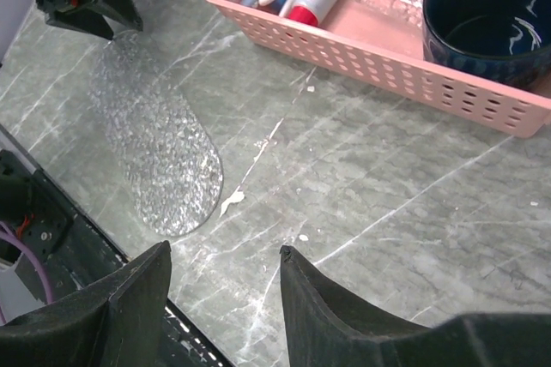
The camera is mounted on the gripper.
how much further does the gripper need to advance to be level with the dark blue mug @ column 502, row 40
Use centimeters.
About 19.4 centimeters.
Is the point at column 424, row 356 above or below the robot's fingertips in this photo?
Below.
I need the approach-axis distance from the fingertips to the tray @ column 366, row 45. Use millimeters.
About 166 millimeters.
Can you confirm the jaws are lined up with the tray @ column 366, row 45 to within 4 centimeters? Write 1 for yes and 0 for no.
0
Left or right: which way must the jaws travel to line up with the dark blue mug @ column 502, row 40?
Right.
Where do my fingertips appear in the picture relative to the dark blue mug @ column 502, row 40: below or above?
Below.
